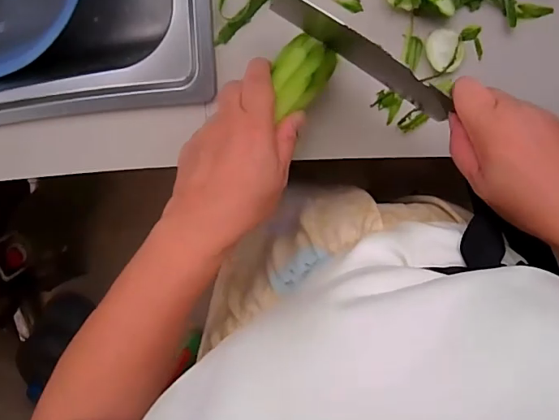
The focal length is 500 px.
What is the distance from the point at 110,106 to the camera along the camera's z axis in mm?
404

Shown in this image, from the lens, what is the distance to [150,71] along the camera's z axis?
395 millimetres

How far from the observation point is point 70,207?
1.203m

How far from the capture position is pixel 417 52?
0.394 m

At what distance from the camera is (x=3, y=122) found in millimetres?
404

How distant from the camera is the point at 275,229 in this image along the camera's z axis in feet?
1.506

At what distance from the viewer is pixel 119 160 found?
0.409 m

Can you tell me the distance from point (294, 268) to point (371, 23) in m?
0.208

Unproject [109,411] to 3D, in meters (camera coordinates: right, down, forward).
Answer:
(-0.114, 0.133, 0.299)

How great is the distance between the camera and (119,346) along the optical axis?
0.312 m

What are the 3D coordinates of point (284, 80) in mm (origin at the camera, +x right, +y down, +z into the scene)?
(3, -96, 364)

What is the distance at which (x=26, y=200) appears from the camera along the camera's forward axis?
1.089 m

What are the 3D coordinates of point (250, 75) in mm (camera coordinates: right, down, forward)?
(-22, -101, 365)
